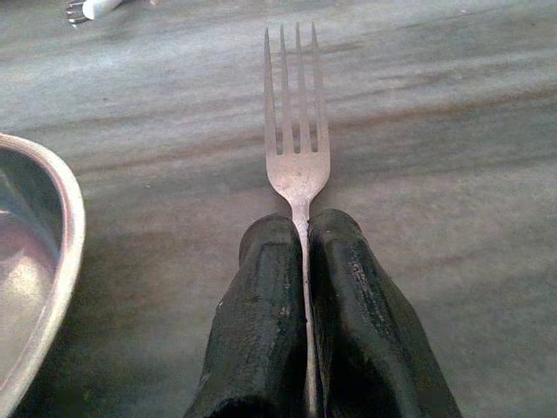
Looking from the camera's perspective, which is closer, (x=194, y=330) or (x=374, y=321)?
(x=374, y=321)

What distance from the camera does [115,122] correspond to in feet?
0.532

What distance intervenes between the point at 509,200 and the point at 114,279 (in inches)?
4.89

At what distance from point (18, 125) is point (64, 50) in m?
0.085

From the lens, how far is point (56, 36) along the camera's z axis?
245 mm

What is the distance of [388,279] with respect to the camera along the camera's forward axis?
0.077 meters

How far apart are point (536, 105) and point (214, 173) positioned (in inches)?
5.11

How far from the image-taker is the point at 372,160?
0.126m

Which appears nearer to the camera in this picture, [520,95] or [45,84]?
[520,95]

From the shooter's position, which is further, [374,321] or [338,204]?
[338,204]

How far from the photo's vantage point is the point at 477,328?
0.276 ft

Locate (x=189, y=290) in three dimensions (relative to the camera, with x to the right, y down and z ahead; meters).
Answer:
(-0.025, 0.025, 0.100)

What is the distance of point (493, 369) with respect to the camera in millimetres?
78

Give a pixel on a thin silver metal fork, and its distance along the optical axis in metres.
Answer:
[298,177], 0.125 metres

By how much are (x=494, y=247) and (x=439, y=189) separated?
2.5cm

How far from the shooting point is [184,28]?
23.0 centimetres

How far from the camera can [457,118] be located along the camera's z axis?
0.454 feet

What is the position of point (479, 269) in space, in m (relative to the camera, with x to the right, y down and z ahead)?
(0.055, 0.018, 0.095)
